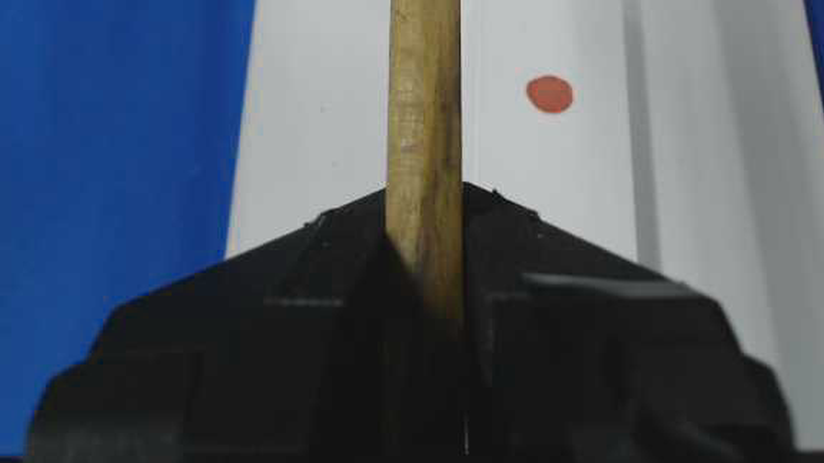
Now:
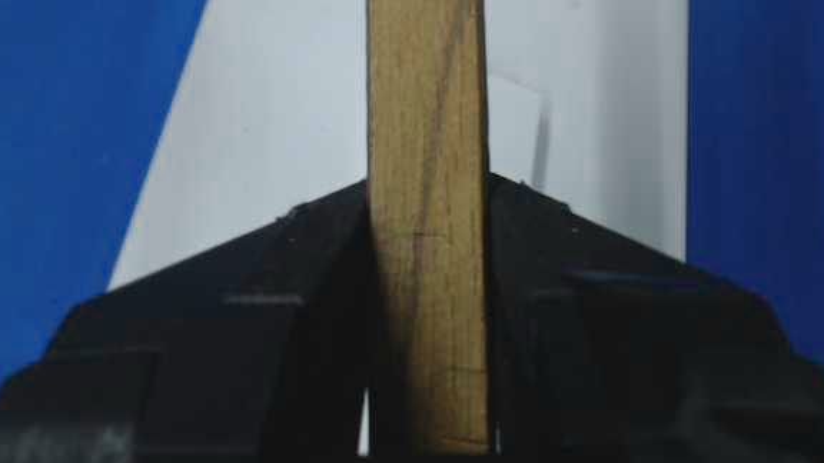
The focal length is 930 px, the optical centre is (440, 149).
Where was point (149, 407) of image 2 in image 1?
on the gripper
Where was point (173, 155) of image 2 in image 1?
[256, 158]
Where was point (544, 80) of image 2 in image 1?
out of view
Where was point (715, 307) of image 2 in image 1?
on the gripper
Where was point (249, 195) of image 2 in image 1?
[338, 179]
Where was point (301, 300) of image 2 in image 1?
on the gripper
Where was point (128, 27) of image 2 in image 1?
[187, 45]
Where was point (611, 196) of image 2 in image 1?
[725, 87]
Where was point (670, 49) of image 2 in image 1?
out of view
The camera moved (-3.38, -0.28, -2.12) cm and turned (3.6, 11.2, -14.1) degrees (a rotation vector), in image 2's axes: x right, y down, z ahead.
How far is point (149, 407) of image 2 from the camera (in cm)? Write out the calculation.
Same point in image 1: it moves with the camera, so can't triangulate
Estimated depth ~ 7.6 cm
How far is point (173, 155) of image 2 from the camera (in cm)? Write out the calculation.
Same point in image 1: (256, 158)
Lens distortion: small
Corrected for the turn = (256, 158) rotated by (-3.6, -11.2, 14.1) degrees = (55, 147)
Disparity in x = 55 - 173 = -118 px
Pixels from centre = 55 - 440 = -385 px
Depth = (focal length * move right - pixels from centre * move ahead) / disparity = (930 * (-3.38) - (-385) * (-2.12)) / (-118) = (-3143.4 - 816.2) / (-118) = -3959.6 / (-118) = 33.6 cm
